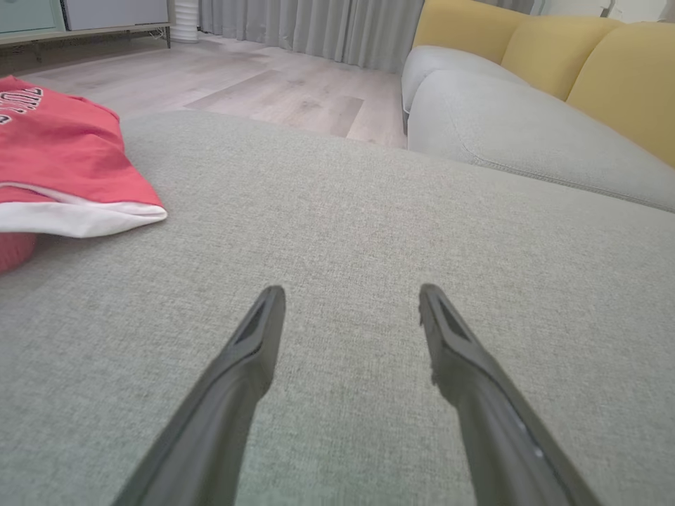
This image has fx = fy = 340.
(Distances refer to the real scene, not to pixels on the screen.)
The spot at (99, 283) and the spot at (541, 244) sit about 284 millimetres from each other.
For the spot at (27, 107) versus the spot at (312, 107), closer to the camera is the spot at (27, 107).
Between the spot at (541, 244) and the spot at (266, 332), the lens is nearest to the spot at (266, 332).
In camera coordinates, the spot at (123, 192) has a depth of 214 millimetres.
